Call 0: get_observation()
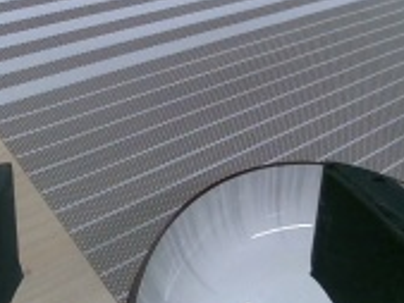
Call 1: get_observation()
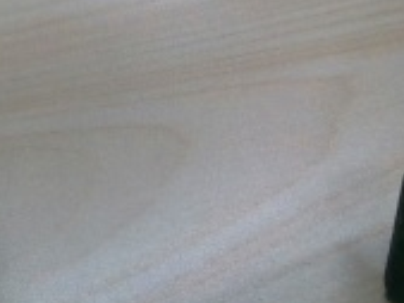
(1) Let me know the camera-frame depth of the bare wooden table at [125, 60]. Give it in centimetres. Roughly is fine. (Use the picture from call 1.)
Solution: It's roughly 13 cm from the lens.
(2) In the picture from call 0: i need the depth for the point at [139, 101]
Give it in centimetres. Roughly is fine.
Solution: I'd estimate 31 cm.
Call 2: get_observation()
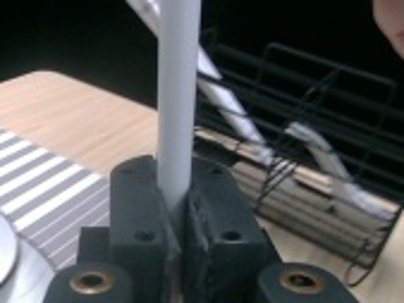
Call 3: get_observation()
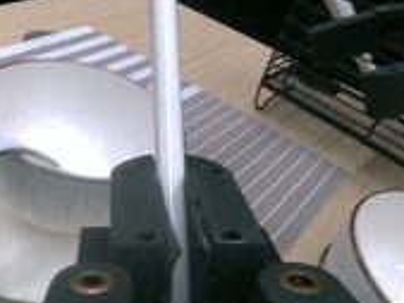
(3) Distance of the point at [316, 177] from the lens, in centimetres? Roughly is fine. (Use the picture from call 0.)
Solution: I'd say 24 cm.
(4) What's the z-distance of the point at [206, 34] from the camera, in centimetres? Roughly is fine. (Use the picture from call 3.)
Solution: I'd estimate 63 cm.
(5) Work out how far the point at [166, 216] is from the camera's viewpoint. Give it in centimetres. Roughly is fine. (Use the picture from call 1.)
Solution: Depth: 11 cm.
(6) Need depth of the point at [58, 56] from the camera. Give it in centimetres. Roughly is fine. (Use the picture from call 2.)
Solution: Its depth is about 145 cm.
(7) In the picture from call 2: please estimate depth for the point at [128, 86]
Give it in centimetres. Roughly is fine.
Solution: It's 139 cm away.
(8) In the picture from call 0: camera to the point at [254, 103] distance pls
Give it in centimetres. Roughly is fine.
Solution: Depth: 34 cm.
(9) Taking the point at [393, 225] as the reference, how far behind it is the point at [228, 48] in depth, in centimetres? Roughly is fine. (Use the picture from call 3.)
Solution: Just about 34 cm.
